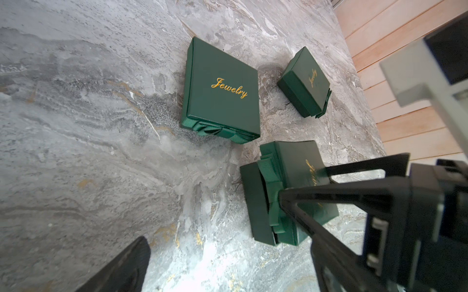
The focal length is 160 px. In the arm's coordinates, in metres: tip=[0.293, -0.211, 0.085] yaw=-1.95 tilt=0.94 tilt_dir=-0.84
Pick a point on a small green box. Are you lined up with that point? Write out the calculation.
Small green box: pixel (304, 83)
Where the gripper would land if lowered straight down: (189, 230)
Gap right in the image ~ 0.152 m
Gap up in the image ~ 0.191 m
Image right, in the arm's axes = (cos(yaw), sin(yaw)) = (cos(-1.95), sin(-1.95)) = (-0.370, -0.929)
Image up, in the arm's axes = (-sin(yaw), cos(yaw)) = (0.929, -0.370)
Move = gap right * image right + gap up * image up = 0.152 * (-0.370, -0.929) + 0.191 * (0.929, -0.370) = (0.121, -0.212) m
New position = tip + move = (0.293, -0.211) + (0.121, -0.212) = (0.414, -0.423) m
Length of the move = sqrt(0.121**2 + (-0.212)**2) = 0.244 m
Lined up (within 0.02 m)? 0.244 >= 0.02, so no
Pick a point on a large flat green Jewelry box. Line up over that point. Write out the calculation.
Large flat green Jewelry box: pixel (220, 91)
Where the gripper would land if lowered straight down: (189, 230)
Gap right in the image ~ 0.008 m
Gap up in the image ~ 0.121 m
Image right, in the arm's axes = (cos(yaw), sin(yaw)) = (cos(-1.95), sin(-1.95)) = (-0.370, -0.929)
Image up, in the arm's axes = (-sin(yaw), cos(yaw)) = (0.929, -0.370)
Move = gap right * image right + gap up * image up = 0.008 * (-0.370, -0.929) + 0.121 * (0.929, -0.370) = (0.109, -0.052) m
New position = tip + move = (0.293, -0.211) + (0.109, -0.052) = (0.402, -0.263) m
Length of the move = sqrt(0.109**2 + (-0.052)**2) = 0.121 m
Lined up before the move (within 0.02 m)? 0.121 >= 0.02, so no
